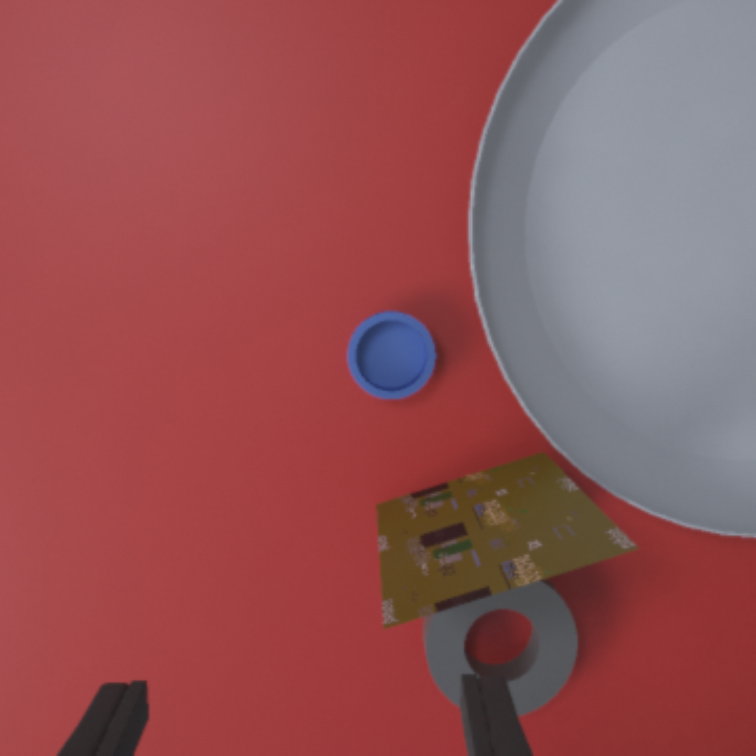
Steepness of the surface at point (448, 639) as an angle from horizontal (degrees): 0
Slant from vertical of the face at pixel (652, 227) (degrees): 90
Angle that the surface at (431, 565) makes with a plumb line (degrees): 0
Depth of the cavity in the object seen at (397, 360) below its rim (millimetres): 11
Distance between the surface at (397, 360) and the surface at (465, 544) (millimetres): 106
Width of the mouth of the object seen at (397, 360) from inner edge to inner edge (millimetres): 29
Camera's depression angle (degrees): 84
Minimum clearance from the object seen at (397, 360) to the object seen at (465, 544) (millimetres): 43
